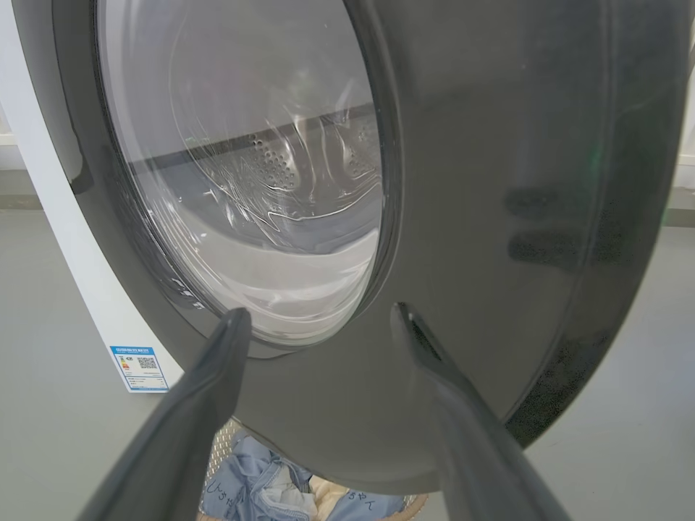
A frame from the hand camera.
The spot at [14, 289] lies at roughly 0.810 metres from the camera.
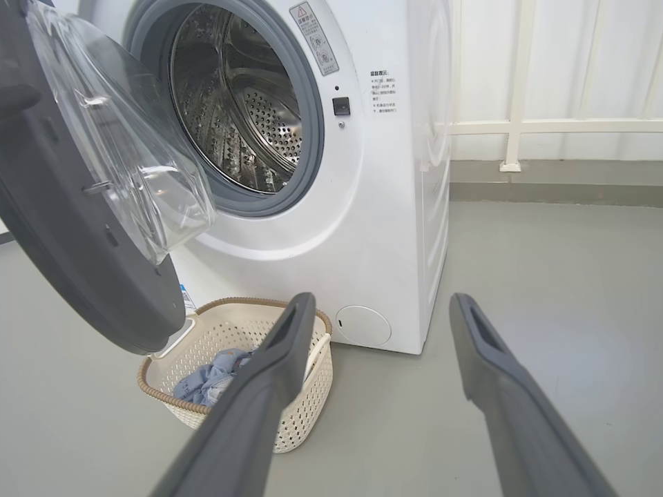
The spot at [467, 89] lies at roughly 1.117 metres from the camera.
